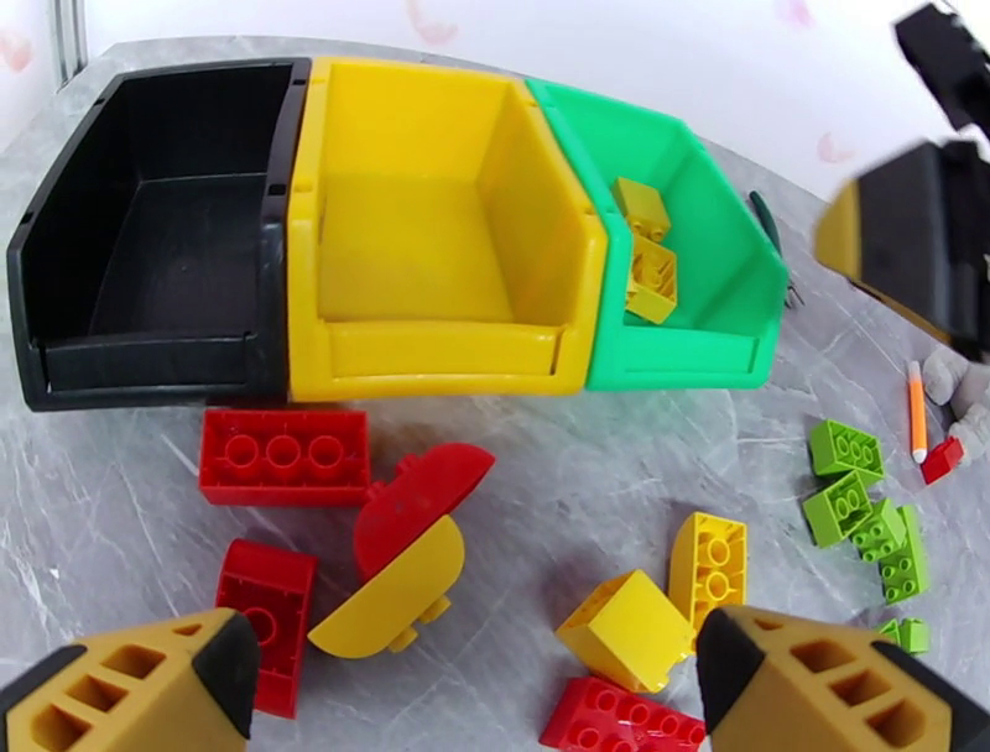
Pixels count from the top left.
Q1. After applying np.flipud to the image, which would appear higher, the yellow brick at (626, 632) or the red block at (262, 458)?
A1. the yellow brick

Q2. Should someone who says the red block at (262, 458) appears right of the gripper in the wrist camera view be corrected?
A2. yes

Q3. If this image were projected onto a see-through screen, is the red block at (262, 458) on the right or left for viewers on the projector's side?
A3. left

